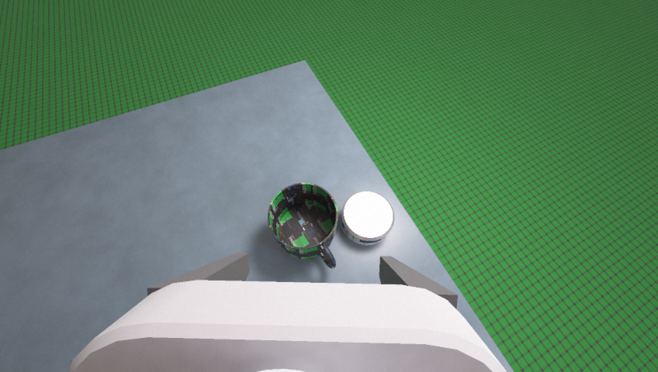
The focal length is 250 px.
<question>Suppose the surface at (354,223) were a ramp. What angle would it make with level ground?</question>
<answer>approximately 0°</answer>
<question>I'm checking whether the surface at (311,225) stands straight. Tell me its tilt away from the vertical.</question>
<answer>approximately 90°</answer>
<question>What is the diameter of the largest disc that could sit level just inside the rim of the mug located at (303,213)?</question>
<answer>approximately 92 mm</answer>
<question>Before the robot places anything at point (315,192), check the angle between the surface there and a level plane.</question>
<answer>approximately 89°</answer>
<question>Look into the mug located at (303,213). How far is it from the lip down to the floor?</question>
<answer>approximately 72 mm</answer>
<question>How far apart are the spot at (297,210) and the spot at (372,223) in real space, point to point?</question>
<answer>approximately 126 mm</answer>
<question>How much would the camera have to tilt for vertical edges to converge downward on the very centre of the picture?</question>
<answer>approximately 27°</answer>
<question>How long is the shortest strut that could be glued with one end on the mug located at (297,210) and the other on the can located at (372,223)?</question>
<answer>approximately 10 mm</answer>
